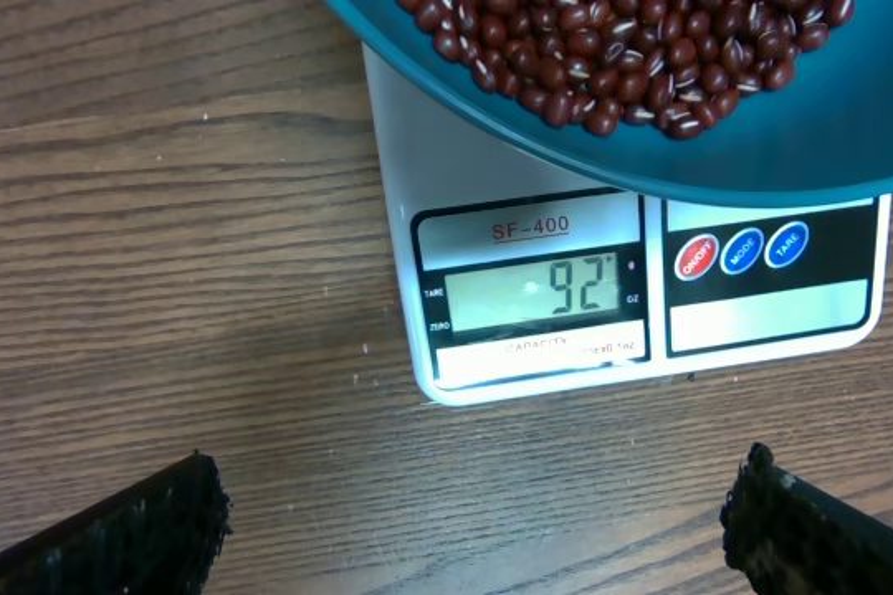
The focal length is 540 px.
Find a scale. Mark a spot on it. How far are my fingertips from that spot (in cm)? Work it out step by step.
Where the fingertips would meet: at (482, 489), depth ~ 9.5 cm
Scale: at (582, 283), depth ~ 16.3 cm
Ahead = object depth - fingertip depth = 16.3 - 9.5 = 6.8 cm
Right of the fingertips ~ 3.0 cm
Down from the fingertips ~ -3.9 cm
Total distance = sqrt(ahead**2 + right**2 + down**2) = sqrt(6.8**2 + 3.0**2 + (-3.9)**2) = 8.4 cm
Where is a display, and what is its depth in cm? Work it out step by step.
Location: (546, 290)
Opposite edges: (451, 304), (618, 280)
Apparent size = sqrt((618 - 451)**2 + (304 - 280)**2) = 169 px
Physical size ~ 5.1 cm
Depth = focal length * physical size / apparent size = 540 * 5.1 / 169 = 16.3 cm
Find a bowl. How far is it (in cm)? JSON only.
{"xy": [892, 114], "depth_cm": 10.2}
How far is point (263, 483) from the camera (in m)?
0.183
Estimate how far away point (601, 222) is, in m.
0.158
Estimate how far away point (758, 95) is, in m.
0.130
